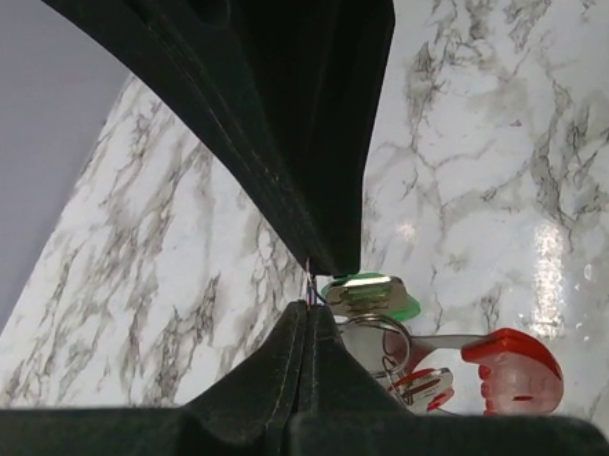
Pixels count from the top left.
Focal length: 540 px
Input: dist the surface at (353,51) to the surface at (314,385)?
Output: 0.099 meters.
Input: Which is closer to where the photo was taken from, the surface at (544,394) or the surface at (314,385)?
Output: The surface at (314,385).
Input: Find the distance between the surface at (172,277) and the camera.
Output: 0.562 meters.
